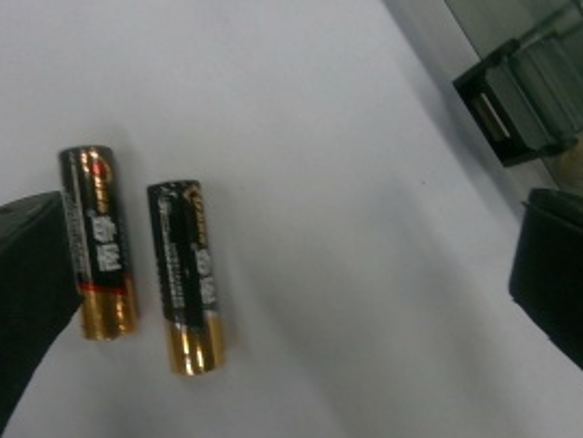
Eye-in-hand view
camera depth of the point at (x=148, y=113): 12.7 cm.
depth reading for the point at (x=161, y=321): 12.8 cm.
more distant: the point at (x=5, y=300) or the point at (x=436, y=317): The point at (x=436, y=317).
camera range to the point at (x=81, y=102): 12.6 cm.
